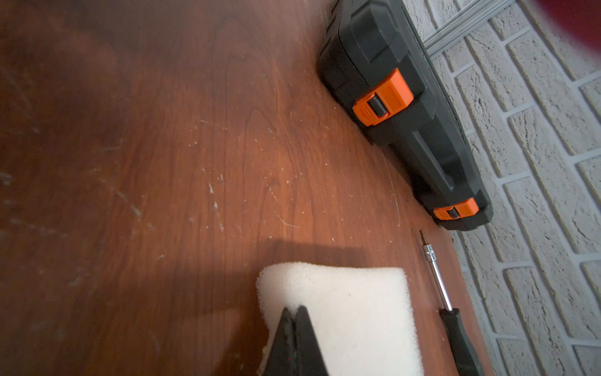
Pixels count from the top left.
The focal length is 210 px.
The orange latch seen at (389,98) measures four centimetres across.
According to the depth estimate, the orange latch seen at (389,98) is twenty-one centimetres from the camera.
